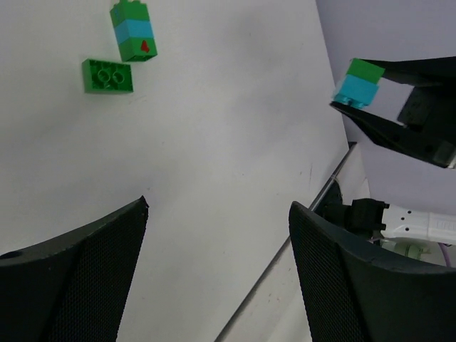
Sliding the camera sideways to centre the green brick at [105, 78], which way should it move, right or left? left
Suppose the image were accidentally flipped left-to-right. On which side of centre would the green lego at [135, 49] then be, left or right? right
Which thirds line would the green brick at [105, 78] have to cross the centre of the frame to reach: right or left? right
